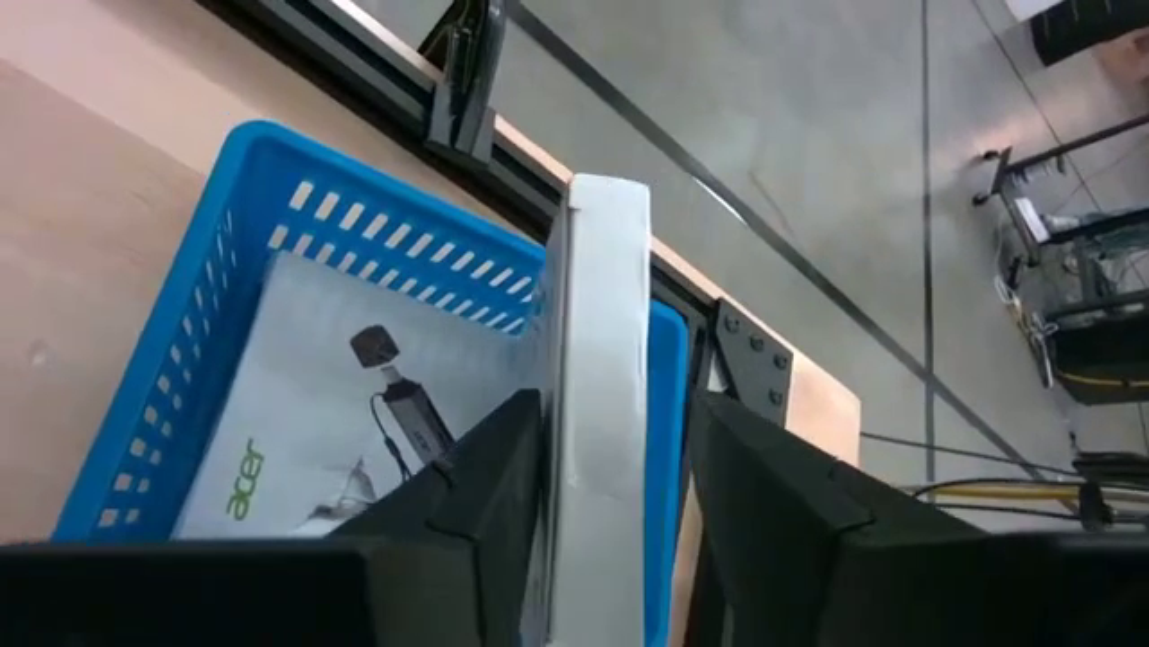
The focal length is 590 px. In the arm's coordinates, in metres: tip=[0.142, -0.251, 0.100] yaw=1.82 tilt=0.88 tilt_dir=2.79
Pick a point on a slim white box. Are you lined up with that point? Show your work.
Slim white box: pixel (600, 342)
Where the gripper would land if lowered straight down: (628, 419)
Gap right in the image ≈ -0.012 m
Gap up in the image ≈ 0.011 m
Image right, in the arm's axes = (cos(yaw), sin(yaw)) = (cos(1.82), sin(1.82)) = (-0.247, 0.969)
Image up, in the arm's axes = (-sin(yaw), cos(yaw)) = (-0.969, -0.247)
Move = gap right * image right + gap up * image up = -0.012 * (-0.247, 0.969) + 0.011 * (-0.969, -0.247) = (-0.008, -0.014) m
Goal = tip + move = (0.142, -0.251) + (-0.008, -0.014) = (0.134, -0.265) m
Length of the move = sqrt((-0.008)^2 + (-0.014)^2) = 0.016 m
Lined up (within 0.02 m)? 0.016 < 0.02, so yes
